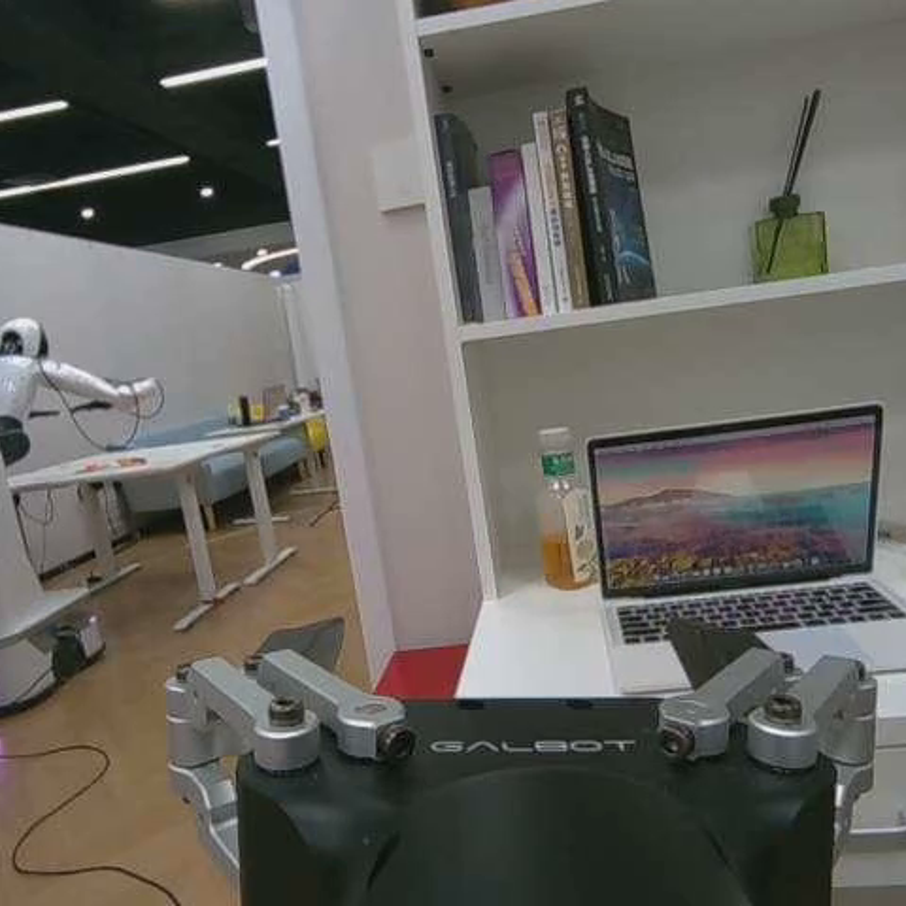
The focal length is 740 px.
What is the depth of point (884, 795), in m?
0.562
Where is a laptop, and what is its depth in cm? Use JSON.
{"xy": [738, 523], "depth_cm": 78.1}
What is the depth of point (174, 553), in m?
4.624
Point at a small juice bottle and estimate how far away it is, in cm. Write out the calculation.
Location: (567, 523)
Endpoints: (558, 430), (572, 588)
Apparent size = √((572 − 558)² + (588 − 430)²) = 159 px
Physical size ≈ 19.5 cm
Distance from the camera = focal length × physical size / apparent size = 740 × 19.5 / 159 = 90.8 cm
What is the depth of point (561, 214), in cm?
87.1
